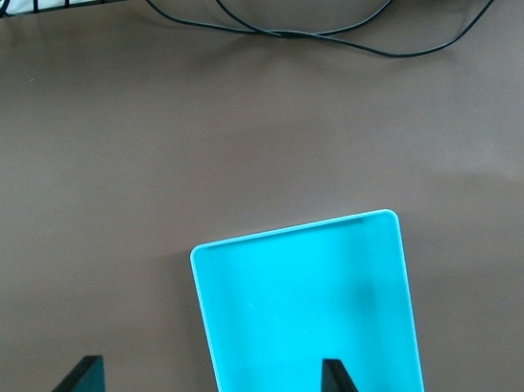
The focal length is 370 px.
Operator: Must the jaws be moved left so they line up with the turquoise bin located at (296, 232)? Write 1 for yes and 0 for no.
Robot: 0
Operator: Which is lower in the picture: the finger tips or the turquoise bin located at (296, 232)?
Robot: the finger tips
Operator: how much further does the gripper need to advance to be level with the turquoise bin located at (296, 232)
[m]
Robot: 0.358
